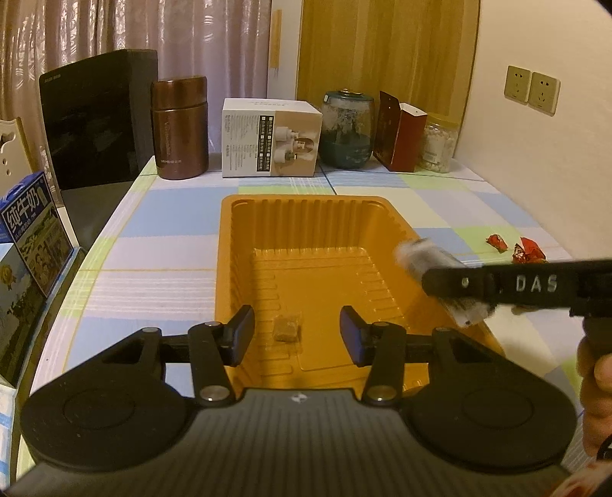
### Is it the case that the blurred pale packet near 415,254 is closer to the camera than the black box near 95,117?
yep

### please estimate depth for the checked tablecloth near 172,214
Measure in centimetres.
approx. 41.5 centimeters

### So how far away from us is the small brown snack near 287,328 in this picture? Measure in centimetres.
approx. 25.6 centimeters

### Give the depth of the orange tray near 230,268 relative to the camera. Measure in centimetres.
approx. 23.5 centimeters

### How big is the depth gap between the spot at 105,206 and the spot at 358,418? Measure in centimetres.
approx. 67.6 centimeters

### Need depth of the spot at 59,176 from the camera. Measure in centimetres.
approx. 63.4 centimeters

